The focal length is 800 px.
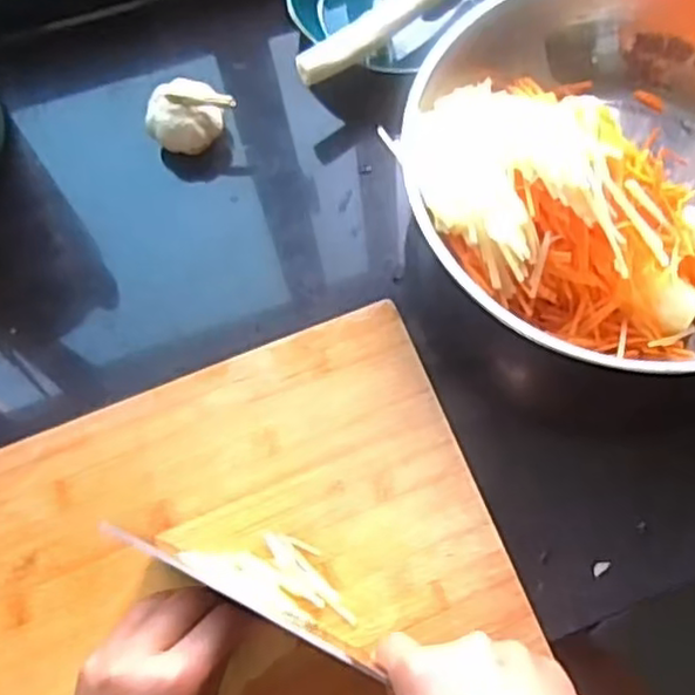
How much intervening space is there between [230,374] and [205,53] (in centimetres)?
31.2

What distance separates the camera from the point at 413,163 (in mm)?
511

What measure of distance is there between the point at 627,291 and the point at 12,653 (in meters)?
0.42

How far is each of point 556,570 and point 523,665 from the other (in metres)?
0.14

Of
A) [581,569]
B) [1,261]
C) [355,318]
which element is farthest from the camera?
[1,261]

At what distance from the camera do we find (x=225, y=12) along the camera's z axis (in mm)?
733

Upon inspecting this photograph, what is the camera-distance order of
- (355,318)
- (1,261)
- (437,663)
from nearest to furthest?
(437,663), (355,318), (1,261)

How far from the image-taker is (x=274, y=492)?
1.618 feet

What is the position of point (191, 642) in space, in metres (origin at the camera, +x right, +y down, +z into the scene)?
(-0.074, 0.143, 0.391)

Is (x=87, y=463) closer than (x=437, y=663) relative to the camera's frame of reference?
No

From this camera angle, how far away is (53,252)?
59.6cm

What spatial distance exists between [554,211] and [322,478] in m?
0.22

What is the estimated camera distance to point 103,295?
1.929ft

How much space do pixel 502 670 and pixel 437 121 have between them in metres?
0.35

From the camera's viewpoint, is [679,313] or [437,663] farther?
[679,313]

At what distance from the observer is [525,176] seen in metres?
0.49

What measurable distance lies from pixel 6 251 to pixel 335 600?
35.8 cm

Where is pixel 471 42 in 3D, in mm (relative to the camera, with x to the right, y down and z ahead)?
(88, -212, 557)

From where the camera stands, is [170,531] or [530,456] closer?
[170,531]

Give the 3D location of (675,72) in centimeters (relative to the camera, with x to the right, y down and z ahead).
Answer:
(22.4, -18.7, 52.7)

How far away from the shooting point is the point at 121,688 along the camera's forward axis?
0.38m

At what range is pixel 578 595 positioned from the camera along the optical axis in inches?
18.55

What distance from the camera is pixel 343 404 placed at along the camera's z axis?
0.51 m
